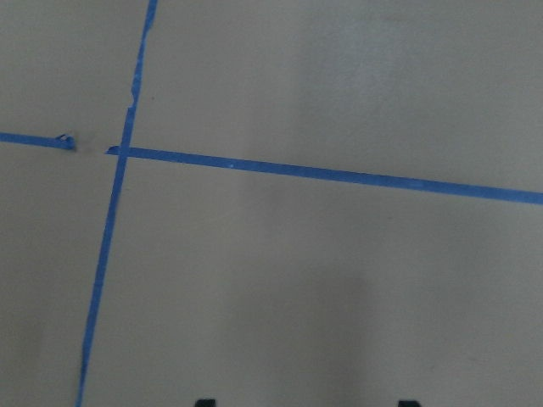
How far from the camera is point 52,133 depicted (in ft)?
1.348

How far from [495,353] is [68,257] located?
40.0 cm

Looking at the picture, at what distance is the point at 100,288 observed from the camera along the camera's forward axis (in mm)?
383

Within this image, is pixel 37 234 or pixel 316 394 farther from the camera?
pixel 37 234

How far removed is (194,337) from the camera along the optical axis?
36.2 centimetres

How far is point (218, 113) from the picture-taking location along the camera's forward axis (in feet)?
1.261

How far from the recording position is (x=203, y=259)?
14.56 inches

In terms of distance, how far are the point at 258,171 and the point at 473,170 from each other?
0.624 ft

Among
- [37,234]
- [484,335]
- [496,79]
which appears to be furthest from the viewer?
[37,234]

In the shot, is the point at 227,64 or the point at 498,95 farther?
the point at 227,64

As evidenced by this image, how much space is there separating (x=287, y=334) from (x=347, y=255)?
3.48 inches

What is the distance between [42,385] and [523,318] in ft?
1.449

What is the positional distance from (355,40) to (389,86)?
0.185 ft

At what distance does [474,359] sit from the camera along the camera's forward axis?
0.324 metres

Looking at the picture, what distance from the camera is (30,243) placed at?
400 millimetres

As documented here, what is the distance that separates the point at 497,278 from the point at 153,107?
35.4cm

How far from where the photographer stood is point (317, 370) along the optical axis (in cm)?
34.2

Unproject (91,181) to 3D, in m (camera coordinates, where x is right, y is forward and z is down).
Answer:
(-0.184, 0.397, -0.021)

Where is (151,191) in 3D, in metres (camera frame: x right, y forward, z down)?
(-0.119, 0.386, -0.011)

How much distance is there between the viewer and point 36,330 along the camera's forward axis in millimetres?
388

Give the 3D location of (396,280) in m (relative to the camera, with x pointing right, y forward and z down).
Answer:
(0.108, 0.341, 0.068)

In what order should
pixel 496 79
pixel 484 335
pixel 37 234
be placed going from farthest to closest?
pixel 37 234
pixel 496 79
pixel 484 335
